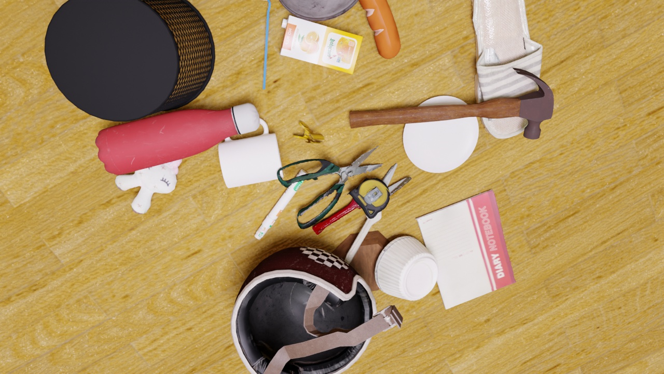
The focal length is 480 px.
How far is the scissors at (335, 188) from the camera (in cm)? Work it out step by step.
Opposite edges: (285, 187), (376, 147)
Actual size across the line of sight ≈ 16.9 cm
Size in the image = √((376 - 285)² + (187 - 147)²) = 99 px
Depth = focal length × actual size / size in the image = 480 × 16.9 / 99 = 81.9 cm
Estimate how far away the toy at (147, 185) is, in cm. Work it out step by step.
Opposite edges: (115, 180), (181, 161)
Actual size across the line of sight ≈ 11.3 cm
Size in the image = √((181 - 115)² + (180 - 161)²) = 69 px
Depth = focal length × actual size / size in the image = 480 × 11.3 / 69 = 78.6 cm
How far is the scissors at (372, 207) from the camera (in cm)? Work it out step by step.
Opposite edges: (396, 163), (348, 263)
Actual size across the line of sight ≈ 19.5 cm
Size in the image = √((396 - 348)² + (263 - 163)²) = 111 px
Depth = focal length × actual size / size in the image = 480 × 19.5 / 111 = 84.3 cm
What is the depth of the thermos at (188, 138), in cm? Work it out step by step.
Opposite edges: (97, 155), (258, 115)
Actual size across the line of sight ≈ 25.2 cm
Size in the image = √((258 - 97)² + (155 - 115)²) = 166 px
Depth = focal length × actual size / size in the image = 480 × 25.2 / 166 = 72.9 cm
